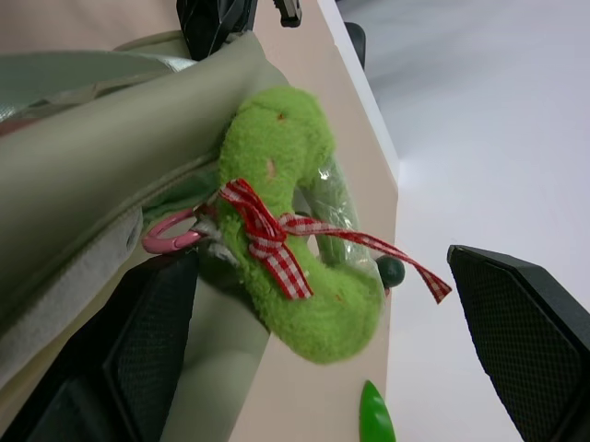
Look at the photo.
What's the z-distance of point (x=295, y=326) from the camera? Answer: Seen from the camera, point (x=295, y=326) lies at a depth of 99 mm.
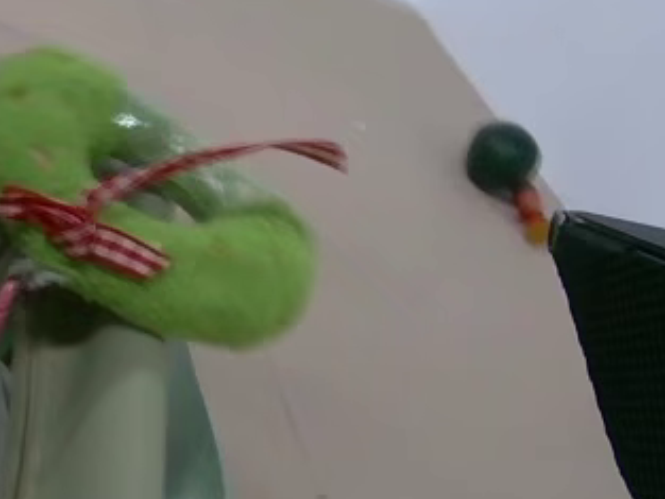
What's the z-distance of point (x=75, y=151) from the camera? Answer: Seen from the camera, point (x=75, y=151) lies at a depth of 170 mm.
